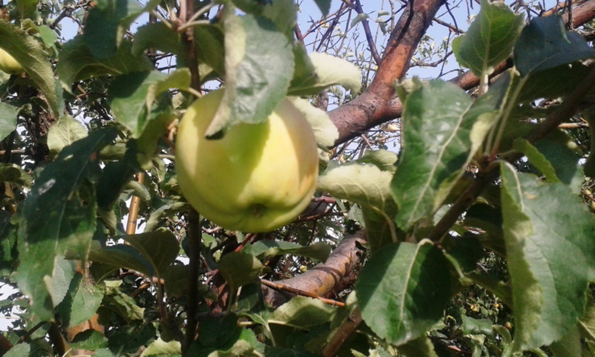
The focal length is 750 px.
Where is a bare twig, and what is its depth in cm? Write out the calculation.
Pixel: (134, 209)
Opposite edges: (129, 234), (141, 172)
Size in the image = sqrt((141 - 129)**2 + (234 - 172)**2) = 63 px
True size ~ 7.0 cm
Depth = focal length * true size / size in the image = 750 * 7.0 / 63 = 83.3 cm
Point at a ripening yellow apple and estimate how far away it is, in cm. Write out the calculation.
Pixel: (247, 166)
Opposite edges: (175, 152), (316, 181)
Size in the image = sqrt((316 - 175)**2 + (181 - 152)**2) = 144 px
True size ~ 7.2 cm
Depth = focal length * true size / size in the image = 750 * 7.2 / 144 = 37.5 cm
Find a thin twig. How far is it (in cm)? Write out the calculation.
Pixel: (300, 293)
Opposite edges: (260, 281), (344, 305)
Size in the image = sqrt((344 - 260)**2 + (305 - 281)**2) = 87 px
True size ~ 6.8 cm
Depth = focal length * true size / size in the image = 750 * 6.8 / 87 = 58.6 cm
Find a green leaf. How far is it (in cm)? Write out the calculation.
Pixel: (57, 218)
Opposite edges: (32, 311), (96, 131)
Size in the image = sqrt((96 - 32)**2 + (311 - 131)**2) = 191 px
True size ~ 9.9 cm
Depth = focal length * true size / size in the image = 750 * 9.9 / 191 = 38.9 cm
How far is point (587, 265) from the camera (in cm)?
37.2
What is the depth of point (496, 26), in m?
0.423
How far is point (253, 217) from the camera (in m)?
0.392
